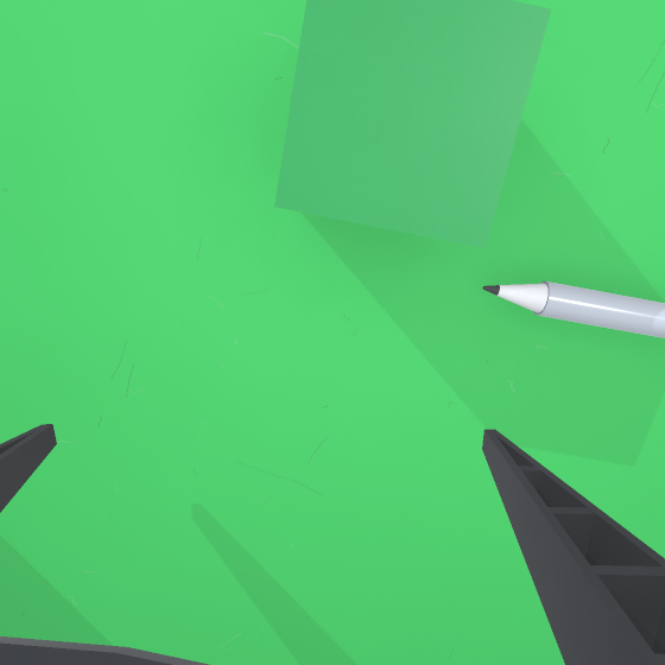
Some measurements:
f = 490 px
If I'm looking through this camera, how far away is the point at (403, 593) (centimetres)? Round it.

16

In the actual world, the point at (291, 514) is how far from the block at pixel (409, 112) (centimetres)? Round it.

12

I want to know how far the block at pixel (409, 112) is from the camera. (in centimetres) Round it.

8

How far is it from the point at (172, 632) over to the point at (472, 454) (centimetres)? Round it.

11

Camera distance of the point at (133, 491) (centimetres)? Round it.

15

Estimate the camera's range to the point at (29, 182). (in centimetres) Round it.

12

